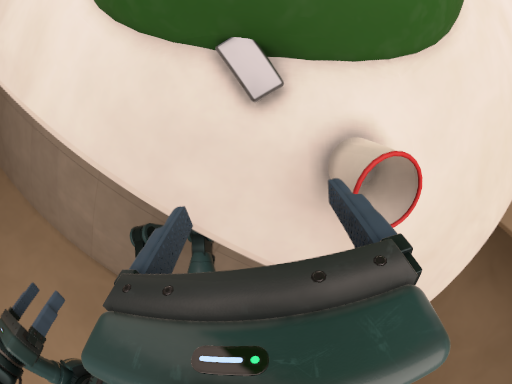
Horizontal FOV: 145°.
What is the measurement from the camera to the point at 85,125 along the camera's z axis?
265 mm

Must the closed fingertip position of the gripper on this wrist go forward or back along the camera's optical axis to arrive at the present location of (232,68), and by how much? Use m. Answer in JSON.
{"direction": "forward", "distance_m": 0.068}

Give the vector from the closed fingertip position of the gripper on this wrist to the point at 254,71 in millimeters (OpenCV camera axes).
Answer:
(-2, -159, 69)

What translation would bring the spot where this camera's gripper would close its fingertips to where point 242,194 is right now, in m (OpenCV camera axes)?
(-0.022, -0.006, 0.169)

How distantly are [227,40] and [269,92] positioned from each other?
8.9 cm

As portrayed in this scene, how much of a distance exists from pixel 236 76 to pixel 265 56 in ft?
0.148

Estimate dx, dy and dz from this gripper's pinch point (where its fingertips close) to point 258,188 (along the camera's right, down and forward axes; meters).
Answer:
(0.004, -0.015, 0.164)

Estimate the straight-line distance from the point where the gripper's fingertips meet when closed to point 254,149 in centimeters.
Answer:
15.5

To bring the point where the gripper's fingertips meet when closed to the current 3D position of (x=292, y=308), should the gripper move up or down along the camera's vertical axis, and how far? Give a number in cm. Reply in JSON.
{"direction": "down", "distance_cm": 2.2}

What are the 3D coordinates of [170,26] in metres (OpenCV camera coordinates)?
(-0.113, -0.219, 0.187)

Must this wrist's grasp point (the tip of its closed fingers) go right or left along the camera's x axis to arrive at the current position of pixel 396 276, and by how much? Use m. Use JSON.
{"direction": "right", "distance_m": 0.041}

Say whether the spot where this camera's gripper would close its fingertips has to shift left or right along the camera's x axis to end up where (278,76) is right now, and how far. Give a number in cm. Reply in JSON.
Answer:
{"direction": "right", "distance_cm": 2.8}

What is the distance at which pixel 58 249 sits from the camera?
1.264 meters

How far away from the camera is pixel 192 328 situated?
4.5 centimetres

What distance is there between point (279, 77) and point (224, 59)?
74mm

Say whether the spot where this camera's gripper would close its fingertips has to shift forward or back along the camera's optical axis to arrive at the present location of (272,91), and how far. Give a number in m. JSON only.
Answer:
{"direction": "forward", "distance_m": 0.082}

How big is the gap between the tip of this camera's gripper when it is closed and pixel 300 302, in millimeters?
107

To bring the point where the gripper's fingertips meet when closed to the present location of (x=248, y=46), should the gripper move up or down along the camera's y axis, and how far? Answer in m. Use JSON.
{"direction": "up", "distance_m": 0.191}

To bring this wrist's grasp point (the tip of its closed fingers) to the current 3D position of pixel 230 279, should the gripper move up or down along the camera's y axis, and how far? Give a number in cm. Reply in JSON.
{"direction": "down", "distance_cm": 1.9}

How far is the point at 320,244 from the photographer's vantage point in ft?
1.200
